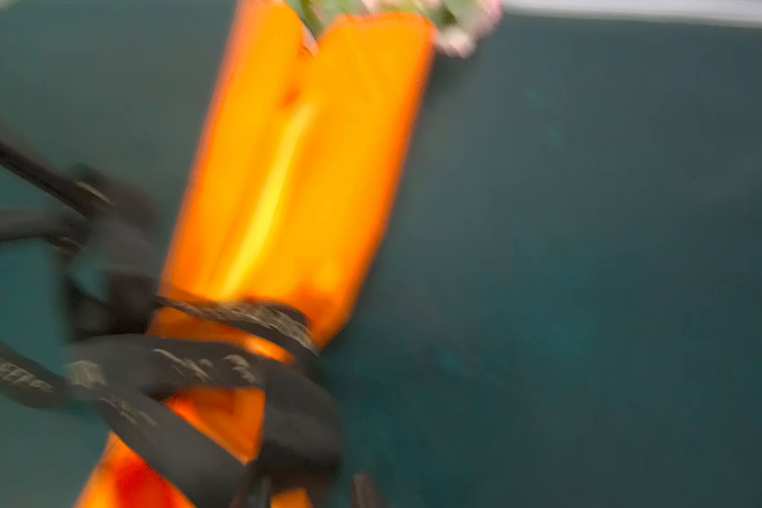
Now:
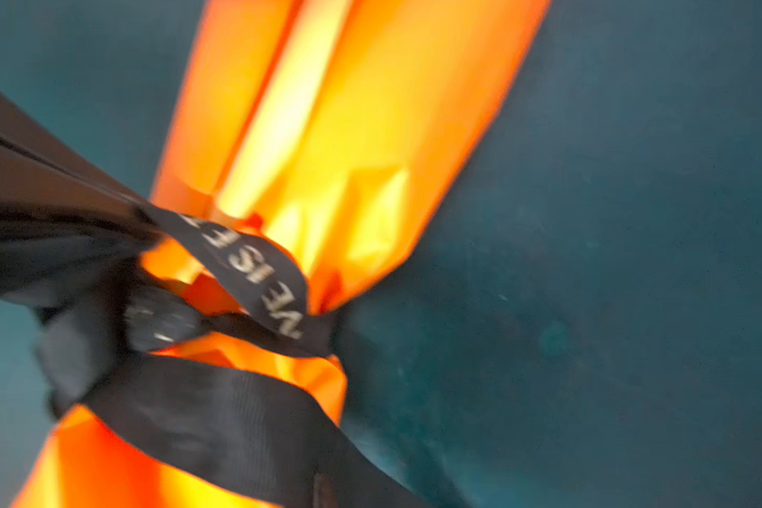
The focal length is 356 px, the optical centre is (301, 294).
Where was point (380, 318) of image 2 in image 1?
[334, 368]
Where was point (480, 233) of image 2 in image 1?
[389, 302]
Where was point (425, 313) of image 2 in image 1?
[364, 359]
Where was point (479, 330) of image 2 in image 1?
[401, 364]
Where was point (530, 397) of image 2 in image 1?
[443, 404]
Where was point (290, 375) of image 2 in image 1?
hidden
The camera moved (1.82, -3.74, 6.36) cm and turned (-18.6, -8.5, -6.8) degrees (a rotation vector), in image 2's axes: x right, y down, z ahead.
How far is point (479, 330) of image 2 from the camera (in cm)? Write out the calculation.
In image 1: (401, 364)
Lens distortion: small
With the camera's turn undone = (401, 364) rotated by (18.6, 8.5, 6.8) degrees = (456, 263)
Parallax in y = 263 - 330 = -67 px
Pixels from centre = 263 - 294 = -31 px
Depth = (focal length × move down - pixels from centre × move ahead) / parallax = (356 × (-3.74) - (-31) × 6.36) / (-67) = (-1331.44 - (-197.16)) / (-67) = -1134.28 / (-67) = 16.9 cm
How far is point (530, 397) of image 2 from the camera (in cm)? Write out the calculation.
In image 1: (443, 404)
Lens distortion: small
With the camera's turn undone = (443, 404) rotated by (18.6, 8.5, 6.8) degrees = (491, 308)
Parallax in y = 308 - 397 = -89 px
Pixels from centre = 308 - 294 = 14 px
Depth = (focal length × move down - pixels from centre × move ahead) / parallax = (356 × (-3.74) - 14 × 6.36) / (-89) = (-1331.44 - 89.04) / (-89) = -1420.48 / (-89) = 16.0 cm
